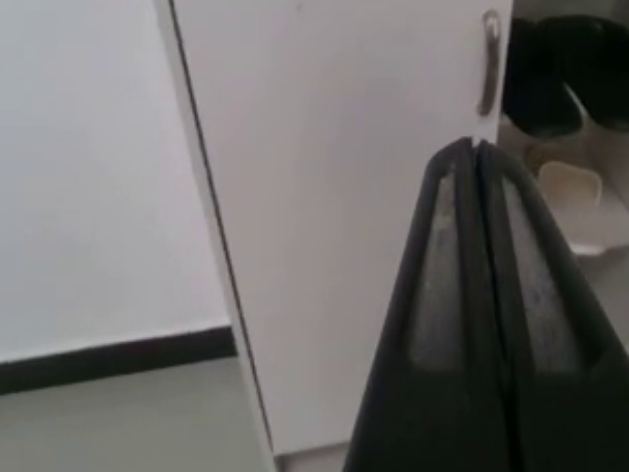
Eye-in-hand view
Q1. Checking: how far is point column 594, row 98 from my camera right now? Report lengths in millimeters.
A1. 573 mm.

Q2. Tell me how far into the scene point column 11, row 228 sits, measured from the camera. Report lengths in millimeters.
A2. 821 mm.

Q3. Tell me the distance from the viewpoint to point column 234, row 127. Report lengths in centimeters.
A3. 46.3 cm.

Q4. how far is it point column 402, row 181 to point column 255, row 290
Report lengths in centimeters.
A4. 15.3 cm.

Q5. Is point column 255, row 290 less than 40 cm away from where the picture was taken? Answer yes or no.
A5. No.

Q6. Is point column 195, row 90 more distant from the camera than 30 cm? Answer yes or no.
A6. Yes.

